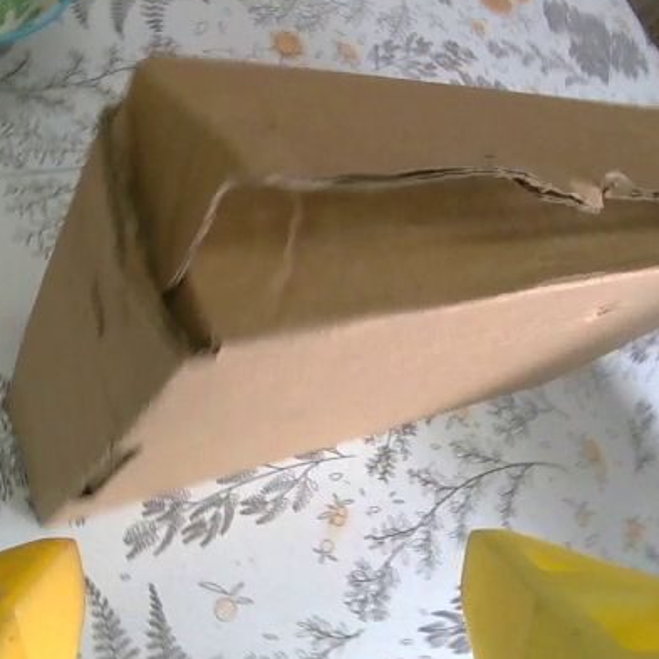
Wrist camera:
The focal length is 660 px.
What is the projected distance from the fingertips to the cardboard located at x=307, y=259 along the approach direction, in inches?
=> 2 inches
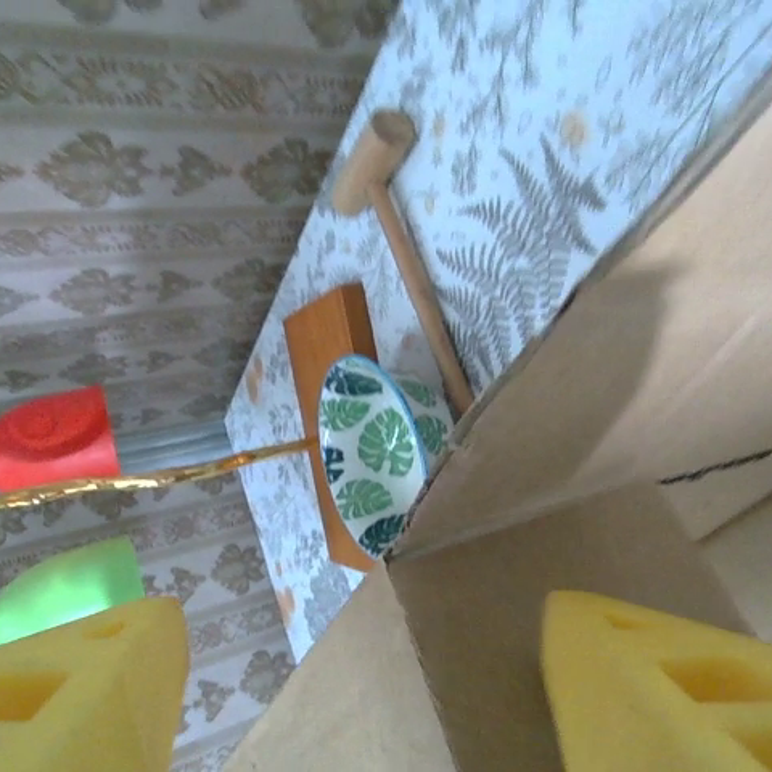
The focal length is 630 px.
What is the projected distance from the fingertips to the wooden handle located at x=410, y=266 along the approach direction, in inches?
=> 11 inches
